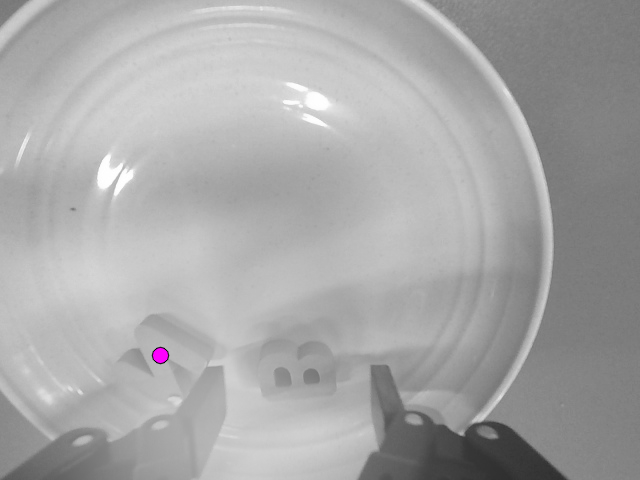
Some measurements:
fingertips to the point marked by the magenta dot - 2.2in
